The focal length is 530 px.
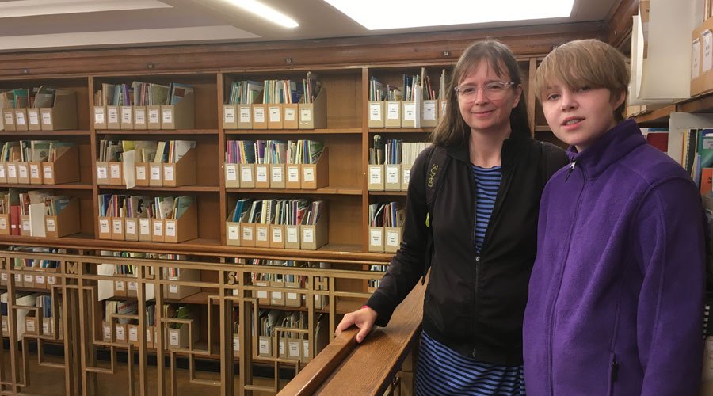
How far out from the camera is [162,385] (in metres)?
2.73

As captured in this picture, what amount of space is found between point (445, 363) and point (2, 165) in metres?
4.43

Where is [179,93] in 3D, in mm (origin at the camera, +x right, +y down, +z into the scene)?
(-1342, -796, 4055)

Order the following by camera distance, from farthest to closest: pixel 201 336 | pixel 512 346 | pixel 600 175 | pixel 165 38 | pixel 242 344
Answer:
pixel 201 336 → pixel 165 38 → pixel 242 344 → pixel 512 346 → pixel 600 175

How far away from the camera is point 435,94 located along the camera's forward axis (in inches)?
145

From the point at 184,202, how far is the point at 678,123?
3.48m

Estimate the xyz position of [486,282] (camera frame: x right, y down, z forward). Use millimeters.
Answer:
(277, 181, 1146)

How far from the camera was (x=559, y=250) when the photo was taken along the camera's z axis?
0.93m

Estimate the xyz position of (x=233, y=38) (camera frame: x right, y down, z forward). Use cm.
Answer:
(-83, -107, 359)

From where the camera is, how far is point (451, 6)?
300 cm

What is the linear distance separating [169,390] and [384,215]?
204 cm

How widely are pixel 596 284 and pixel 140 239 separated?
3.85 meters

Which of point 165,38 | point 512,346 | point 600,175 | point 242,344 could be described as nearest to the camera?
point 600,175

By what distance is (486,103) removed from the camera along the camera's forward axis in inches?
44.9

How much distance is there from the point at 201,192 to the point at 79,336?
60.4 inches

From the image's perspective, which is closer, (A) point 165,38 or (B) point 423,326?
(B) point 423,326

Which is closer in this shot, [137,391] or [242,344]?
[242,344]

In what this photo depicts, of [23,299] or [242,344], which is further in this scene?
[23,299]

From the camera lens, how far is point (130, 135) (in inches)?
173

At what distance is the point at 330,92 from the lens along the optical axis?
3984 millimetres

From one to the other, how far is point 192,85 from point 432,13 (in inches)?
81.8

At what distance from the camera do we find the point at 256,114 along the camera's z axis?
3766 mm

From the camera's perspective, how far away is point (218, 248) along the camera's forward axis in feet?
8.18
